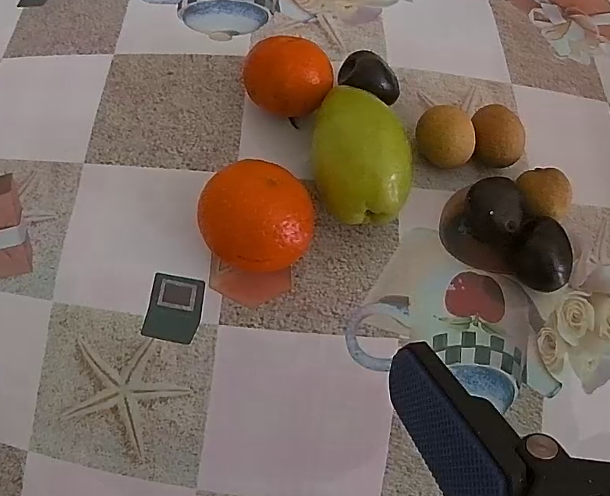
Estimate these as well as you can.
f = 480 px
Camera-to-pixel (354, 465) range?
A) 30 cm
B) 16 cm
B) 16 cm
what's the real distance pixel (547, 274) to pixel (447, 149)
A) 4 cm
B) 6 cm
B) 6 cm
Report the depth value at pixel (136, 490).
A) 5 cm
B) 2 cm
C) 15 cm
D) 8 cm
C) 15 cm
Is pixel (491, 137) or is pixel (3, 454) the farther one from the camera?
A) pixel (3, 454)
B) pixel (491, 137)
B) pixel (491, 137)
